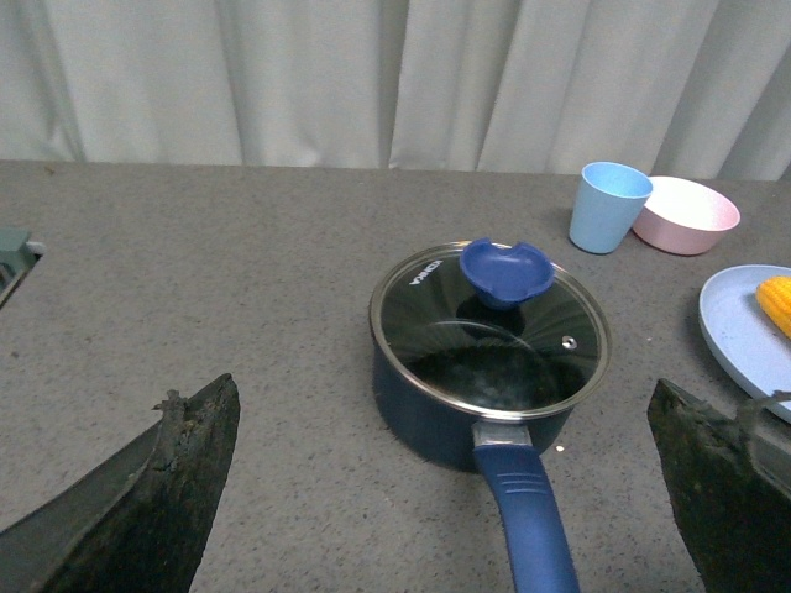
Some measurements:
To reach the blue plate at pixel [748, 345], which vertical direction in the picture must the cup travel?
down

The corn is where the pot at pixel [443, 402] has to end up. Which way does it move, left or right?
right

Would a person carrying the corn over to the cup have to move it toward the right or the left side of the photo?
left

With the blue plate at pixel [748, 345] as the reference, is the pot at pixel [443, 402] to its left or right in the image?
left

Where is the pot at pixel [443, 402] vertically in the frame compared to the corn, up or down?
down

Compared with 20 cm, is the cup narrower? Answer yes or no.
yes

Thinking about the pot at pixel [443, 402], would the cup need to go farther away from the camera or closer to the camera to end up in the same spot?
closer

